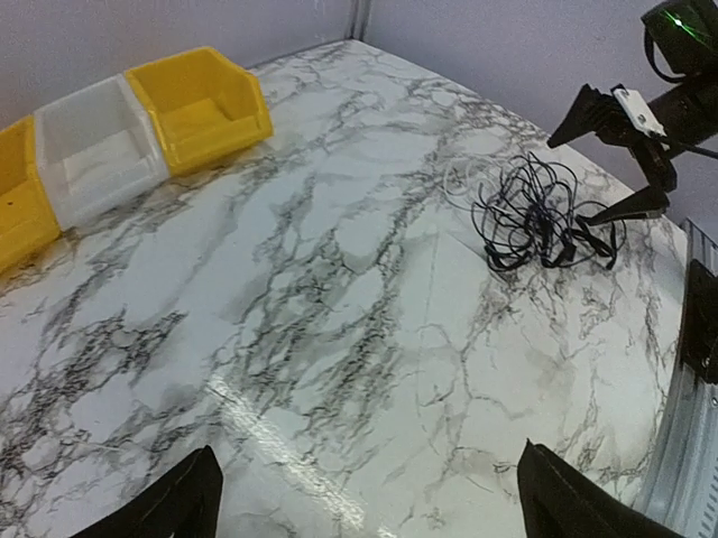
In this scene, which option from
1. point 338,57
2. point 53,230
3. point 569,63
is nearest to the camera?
point 53,230

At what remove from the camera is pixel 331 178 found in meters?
0.38

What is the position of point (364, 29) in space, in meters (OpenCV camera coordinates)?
(-0.005, -0.512, 0.673)

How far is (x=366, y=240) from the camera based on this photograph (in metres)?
0.34

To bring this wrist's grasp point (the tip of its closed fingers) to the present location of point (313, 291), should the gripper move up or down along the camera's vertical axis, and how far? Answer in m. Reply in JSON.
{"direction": "up", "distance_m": 0.041}

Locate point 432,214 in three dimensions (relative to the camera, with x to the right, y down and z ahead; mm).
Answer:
(66, -62, 372)

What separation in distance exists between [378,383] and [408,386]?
2.2 centimetres

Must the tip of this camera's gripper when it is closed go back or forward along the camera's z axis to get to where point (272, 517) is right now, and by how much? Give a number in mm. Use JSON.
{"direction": "forward", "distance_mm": 107}

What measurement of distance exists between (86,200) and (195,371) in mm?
196

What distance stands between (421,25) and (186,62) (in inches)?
17.11

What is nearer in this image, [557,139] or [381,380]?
[381,380]

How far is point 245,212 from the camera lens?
1.121ft

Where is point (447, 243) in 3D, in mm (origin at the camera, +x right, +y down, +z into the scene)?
(76, -31, 350)

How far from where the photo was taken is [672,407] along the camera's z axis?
0.27 metres

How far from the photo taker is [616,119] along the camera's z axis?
0.726 ft

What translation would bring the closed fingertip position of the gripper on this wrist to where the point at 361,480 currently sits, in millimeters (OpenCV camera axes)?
(-4, 79, 129)

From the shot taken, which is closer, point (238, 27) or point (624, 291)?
point (624, 291)

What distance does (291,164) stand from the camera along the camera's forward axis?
39.0 centimetres

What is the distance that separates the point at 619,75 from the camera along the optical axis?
1.406 ft

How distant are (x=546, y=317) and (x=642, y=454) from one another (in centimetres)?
15.7

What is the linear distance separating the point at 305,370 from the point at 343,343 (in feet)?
0.12

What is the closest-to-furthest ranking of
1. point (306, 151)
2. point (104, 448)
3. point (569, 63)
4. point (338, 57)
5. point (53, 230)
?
1. point (104, 448)
2. point (53, 230)
3. point (306, 151)
4. point (569, 63)
5. point (338, 57)

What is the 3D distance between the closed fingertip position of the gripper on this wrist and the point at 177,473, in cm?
5.0

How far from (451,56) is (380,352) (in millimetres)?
574

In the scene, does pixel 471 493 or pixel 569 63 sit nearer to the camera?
pixel 471 493

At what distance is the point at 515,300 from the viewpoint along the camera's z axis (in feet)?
1.06

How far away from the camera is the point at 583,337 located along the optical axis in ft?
1.01
